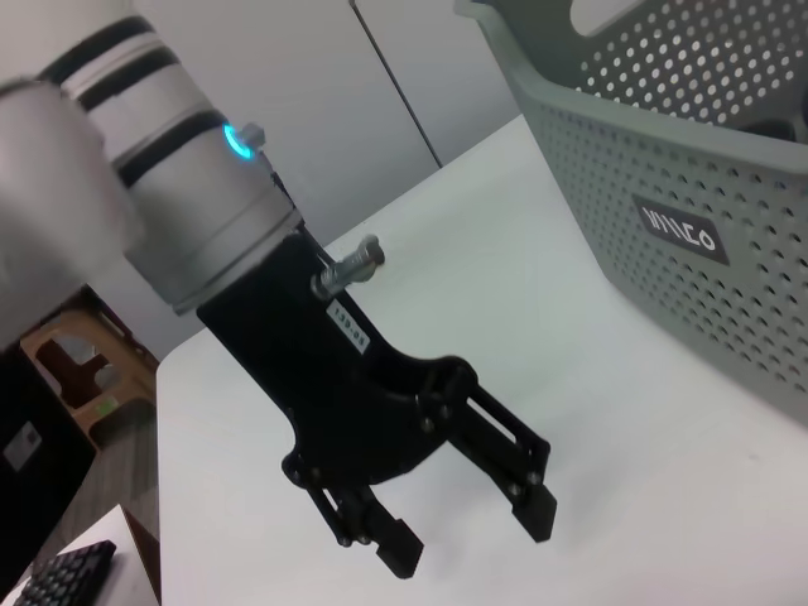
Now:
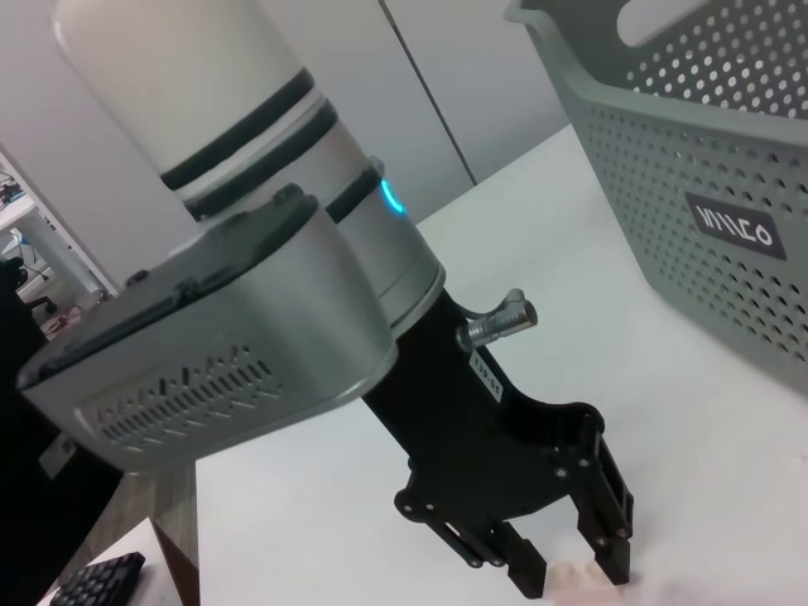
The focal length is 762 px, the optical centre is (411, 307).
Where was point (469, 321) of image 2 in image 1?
moved
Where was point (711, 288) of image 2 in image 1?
[661, 286]
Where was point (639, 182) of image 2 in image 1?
[589, 180]
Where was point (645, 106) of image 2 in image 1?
[589, 109]
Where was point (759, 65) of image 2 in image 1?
[715, 52]
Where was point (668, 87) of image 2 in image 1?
[623, 77]
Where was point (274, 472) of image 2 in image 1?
[235, 468]
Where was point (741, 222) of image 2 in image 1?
[685, 226]
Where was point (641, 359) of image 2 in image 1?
[596, 353]
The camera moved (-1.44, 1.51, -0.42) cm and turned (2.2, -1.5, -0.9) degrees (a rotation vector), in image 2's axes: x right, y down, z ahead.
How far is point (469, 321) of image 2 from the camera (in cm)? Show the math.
In image 1: it moved, so can't triangulate
Depth by eye ≈ 25.0 cm
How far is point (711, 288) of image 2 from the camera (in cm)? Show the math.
In image 1: (661, 286)
Lens distortion: small
With the camera's turn undone = (661, 286) rotated by (-2.2, 1.5, 0.9) degrees = (683, 319)
Disparity in y = 319 − 288 = 31 px
Pixels from centre = 319 − 307 = 12 px
Depth = (focal length × move down − pixels from centre × move ahead) ÷ disparity = (762 × 1.51 − 12 × (-0.42)) ÷ 31 = (1150.62 − (-5.04)) ÷ 31 = 1155.66 ÷ 31 = 37.3 cm
